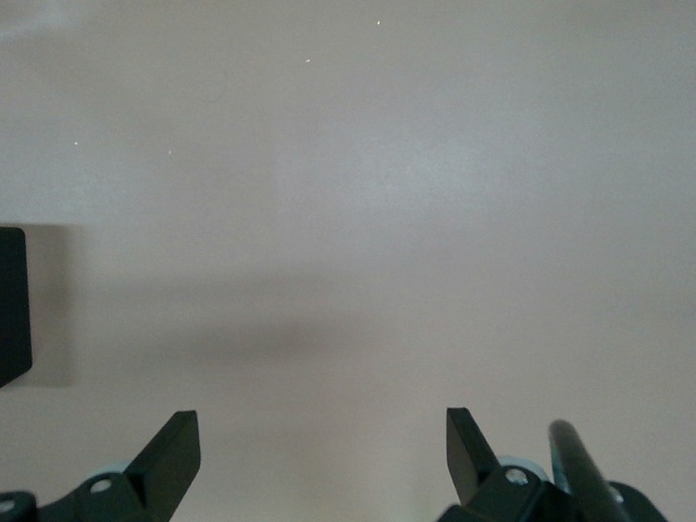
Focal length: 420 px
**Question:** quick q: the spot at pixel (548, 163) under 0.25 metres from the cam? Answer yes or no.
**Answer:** No.

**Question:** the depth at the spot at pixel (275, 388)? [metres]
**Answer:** Approx. 0.654 metres.

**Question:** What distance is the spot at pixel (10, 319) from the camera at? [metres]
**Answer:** Approx. 0.592 metres.

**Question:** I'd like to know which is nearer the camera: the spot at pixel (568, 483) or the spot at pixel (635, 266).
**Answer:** The spot at pixel (568, 483).

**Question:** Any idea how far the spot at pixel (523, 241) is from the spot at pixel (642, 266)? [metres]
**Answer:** Approx. 0.187 metres.

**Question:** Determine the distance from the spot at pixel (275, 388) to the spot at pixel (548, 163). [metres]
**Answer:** Approx. 0.533 metres.

